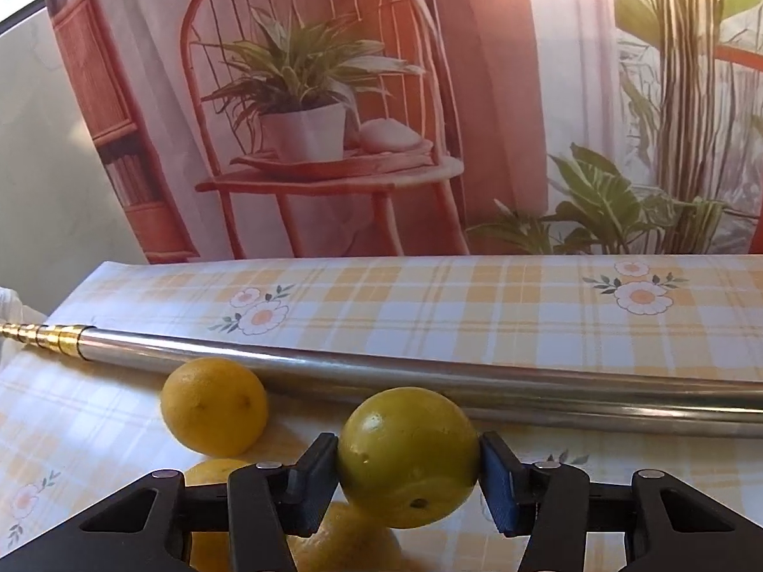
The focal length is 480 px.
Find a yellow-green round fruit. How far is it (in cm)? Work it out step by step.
Location: (407, 446)
Opposite edges: (337, 457), (478, 457)
Span in pixels = 478 - 337 = 141 px
True span ~ 3.8 cm
Depth = focal length * true span / span in pixels = 480 * 3.8 / 141 = 12.9 cm
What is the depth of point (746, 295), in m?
0.267
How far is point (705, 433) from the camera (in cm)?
19.1
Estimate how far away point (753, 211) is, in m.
0.457
